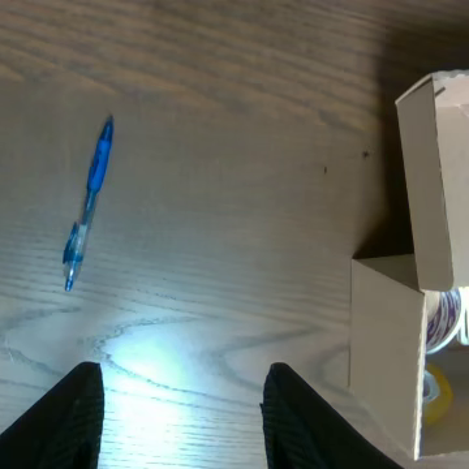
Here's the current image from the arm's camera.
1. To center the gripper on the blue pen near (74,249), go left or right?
left
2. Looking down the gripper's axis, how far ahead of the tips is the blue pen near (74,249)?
roughly 9.4 in
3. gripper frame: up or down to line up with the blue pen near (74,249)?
down
